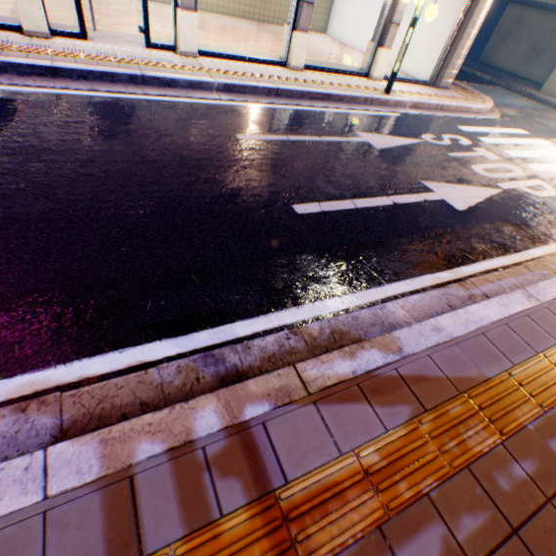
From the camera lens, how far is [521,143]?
8.66 meters

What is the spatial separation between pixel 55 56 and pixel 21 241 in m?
4.91

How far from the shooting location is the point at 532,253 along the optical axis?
14.1ft

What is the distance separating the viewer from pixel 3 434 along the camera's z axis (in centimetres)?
171

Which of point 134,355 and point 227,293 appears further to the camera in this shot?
point 227,293

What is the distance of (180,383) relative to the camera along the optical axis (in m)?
2.09

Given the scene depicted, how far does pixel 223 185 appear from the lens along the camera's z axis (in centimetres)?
399

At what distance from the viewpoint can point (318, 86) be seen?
7.84 metres

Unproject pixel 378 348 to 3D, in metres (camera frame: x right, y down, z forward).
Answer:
(0.75, 0.53, 2.35)

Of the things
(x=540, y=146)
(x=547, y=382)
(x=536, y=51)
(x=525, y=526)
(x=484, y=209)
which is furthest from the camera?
(x=536, y=51)

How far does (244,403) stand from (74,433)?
95cm

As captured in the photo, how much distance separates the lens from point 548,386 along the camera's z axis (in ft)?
7.87

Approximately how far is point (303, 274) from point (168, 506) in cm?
210

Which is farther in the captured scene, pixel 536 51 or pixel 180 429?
pixel 536 51

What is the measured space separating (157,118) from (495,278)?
17.5ft

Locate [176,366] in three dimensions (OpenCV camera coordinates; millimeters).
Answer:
(-692, 603, 2166)

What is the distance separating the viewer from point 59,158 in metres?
3.70

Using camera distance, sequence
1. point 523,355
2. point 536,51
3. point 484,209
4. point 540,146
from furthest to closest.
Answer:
point 536,51 > point 540,146 > point 484,209 > point 523,355

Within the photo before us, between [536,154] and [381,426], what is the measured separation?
9.69 m

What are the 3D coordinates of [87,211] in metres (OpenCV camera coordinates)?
(-1.89, -0.67, 3.14)

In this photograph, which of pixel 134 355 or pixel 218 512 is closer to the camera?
pixel 218 512

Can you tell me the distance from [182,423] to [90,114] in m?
4.92

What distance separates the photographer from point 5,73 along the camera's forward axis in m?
5.03
